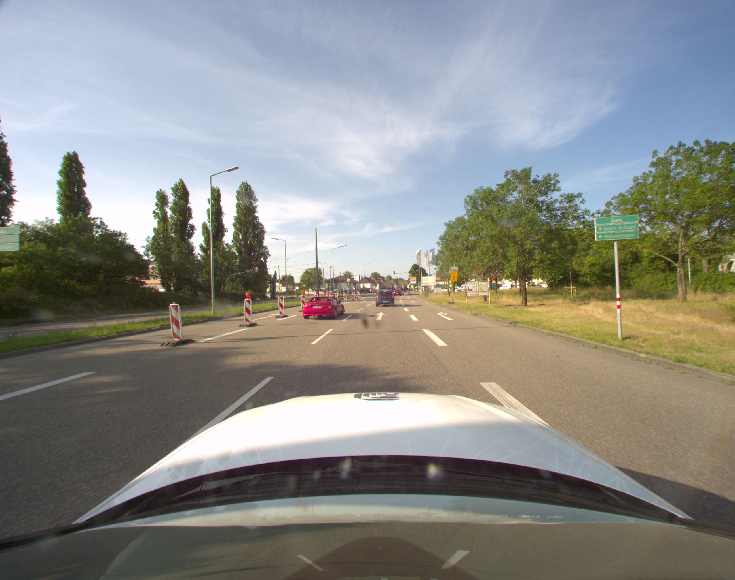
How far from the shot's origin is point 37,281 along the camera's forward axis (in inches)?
1023

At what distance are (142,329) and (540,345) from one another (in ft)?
45.3

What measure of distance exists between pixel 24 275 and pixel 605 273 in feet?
213

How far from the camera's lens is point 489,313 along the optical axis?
1513cm

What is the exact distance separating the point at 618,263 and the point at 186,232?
243 feet

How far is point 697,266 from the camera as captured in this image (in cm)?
2626

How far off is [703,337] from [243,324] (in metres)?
15.1

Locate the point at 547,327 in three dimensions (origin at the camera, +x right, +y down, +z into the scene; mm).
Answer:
(6039, 1346, 9472)

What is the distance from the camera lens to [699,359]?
522 centimetres

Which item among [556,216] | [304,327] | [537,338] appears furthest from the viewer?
[556,216]

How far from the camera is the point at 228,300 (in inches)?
1834

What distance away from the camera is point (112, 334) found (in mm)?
9440

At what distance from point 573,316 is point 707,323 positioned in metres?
4.09

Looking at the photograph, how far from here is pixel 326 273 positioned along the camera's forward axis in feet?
223

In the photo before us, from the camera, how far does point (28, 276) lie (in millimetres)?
25733

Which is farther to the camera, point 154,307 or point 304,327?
point 154,307

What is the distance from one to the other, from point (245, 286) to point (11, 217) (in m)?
38.1

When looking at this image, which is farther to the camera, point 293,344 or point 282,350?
point 293,344

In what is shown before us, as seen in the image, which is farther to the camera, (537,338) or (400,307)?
(400,307)

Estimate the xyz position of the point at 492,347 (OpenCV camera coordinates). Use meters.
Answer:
(3.13, 1.51, 7.15)

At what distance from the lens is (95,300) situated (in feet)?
93.8

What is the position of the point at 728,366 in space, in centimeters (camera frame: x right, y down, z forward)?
(616, 134, 476)

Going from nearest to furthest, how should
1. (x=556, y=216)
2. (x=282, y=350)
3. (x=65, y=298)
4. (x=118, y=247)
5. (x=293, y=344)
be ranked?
(x=282, y=350) < (x=293, y=344) < (x=556, y=216) < (x=65, y=298) < (x=118, y=247)
